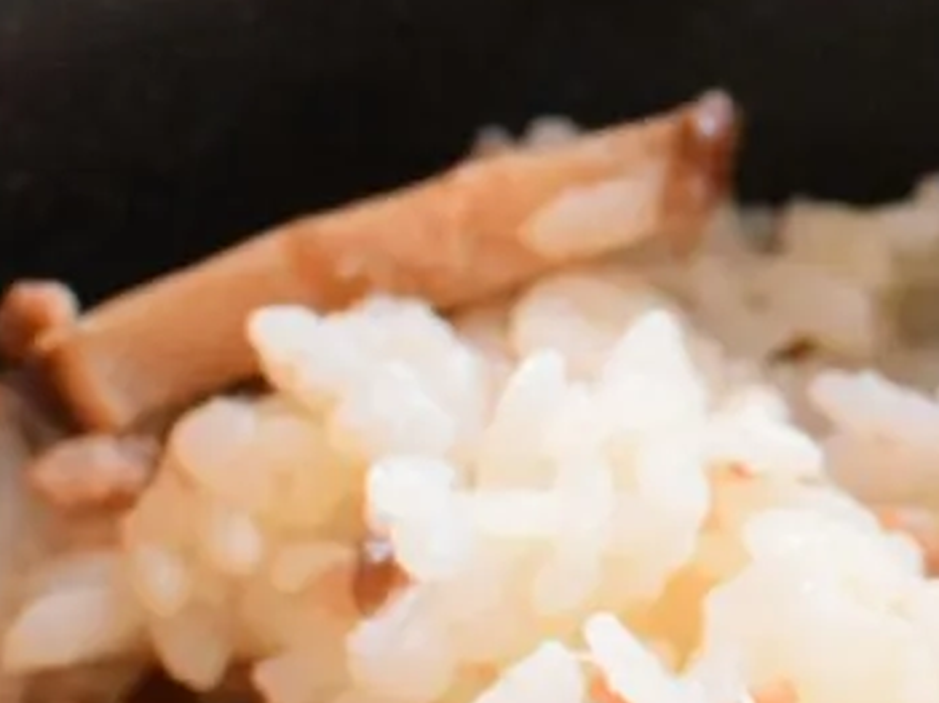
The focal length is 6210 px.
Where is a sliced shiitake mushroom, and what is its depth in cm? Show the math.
Location: (378, 257)
Edge pixels: (9, 359), (739, 143)
Size in the image = sqrt((739 - 9)^2 + (359 - 143)^2) = 761 px
Actual size ≈ 3.5 cm
Depth = focal length * actual size / size in the image = 6210 * 3.5 / 761 = 28.6 cm
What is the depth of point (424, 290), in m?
0.287
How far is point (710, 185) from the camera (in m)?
0.293
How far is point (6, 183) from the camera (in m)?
0.287
